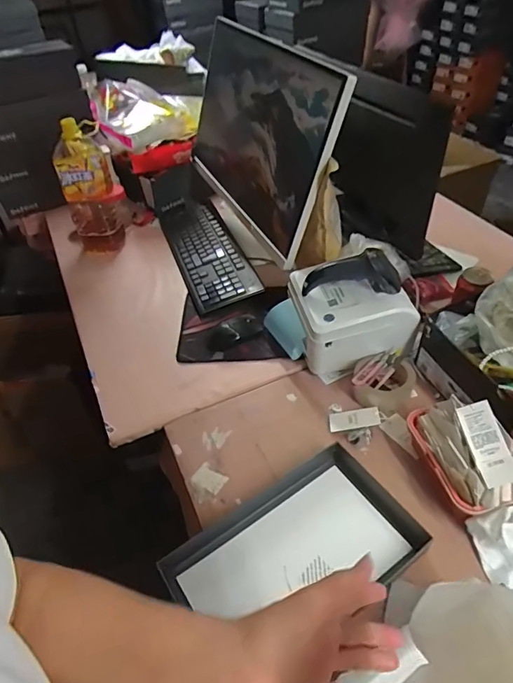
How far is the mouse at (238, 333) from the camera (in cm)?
89.0
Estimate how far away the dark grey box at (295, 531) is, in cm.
59.2
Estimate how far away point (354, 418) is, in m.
0.734
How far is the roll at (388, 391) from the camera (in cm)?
77.4
